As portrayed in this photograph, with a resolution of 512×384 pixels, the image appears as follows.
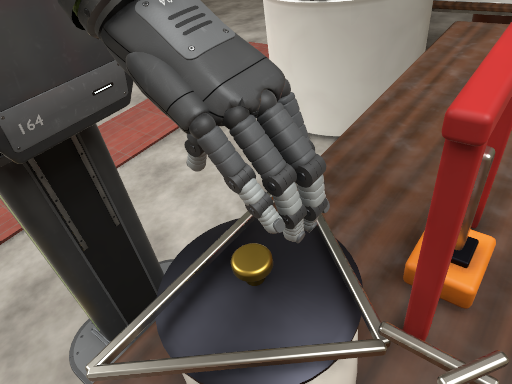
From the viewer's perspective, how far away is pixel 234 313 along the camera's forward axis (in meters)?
0.32

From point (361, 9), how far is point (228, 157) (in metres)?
1.79

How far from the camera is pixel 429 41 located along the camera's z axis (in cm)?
307.3

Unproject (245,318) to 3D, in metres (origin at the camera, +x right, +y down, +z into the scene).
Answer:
(-0.009, 0.105, 0.312)

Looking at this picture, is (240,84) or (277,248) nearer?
(240,84)

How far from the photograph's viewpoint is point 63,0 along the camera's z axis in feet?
0.59

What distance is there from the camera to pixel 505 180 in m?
0.60

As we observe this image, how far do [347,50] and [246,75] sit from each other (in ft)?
5.96

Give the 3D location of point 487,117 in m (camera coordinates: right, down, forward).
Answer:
(0.140, -0.045, 0.228)

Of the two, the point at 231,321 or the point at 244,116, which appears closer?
the point at 244,116

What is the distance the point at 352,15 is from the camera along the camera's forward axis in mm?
1722

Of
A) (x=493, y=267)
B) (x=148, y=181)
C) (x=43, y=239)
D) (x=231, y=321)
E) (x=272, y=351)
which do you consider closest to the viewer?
(x=272, y=351)

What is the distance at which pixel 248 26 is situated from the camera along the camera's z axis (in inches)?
158.18

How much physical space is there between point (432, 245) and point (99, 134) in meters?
0.71

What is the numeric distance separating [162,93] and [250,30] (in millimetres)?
4067

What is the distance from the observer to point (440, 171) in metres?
0.28

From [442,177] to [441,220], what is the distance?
0.04 meters

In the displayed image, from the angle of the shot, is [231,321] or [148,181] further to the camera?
[148,181]

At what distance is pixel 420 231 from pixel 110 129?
241.8 cm

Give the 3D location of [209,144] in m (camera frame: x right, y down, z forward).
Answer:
(-0.021, -0.022, 0.173)

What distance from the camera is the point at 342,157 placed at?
0.70 m

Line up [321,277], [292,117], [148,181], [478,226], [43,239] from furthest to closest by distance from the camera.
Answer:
[148,181] > [43,239] > [478,226] > [321,277] > [292,117]

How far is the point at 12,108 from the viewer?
1.584ft
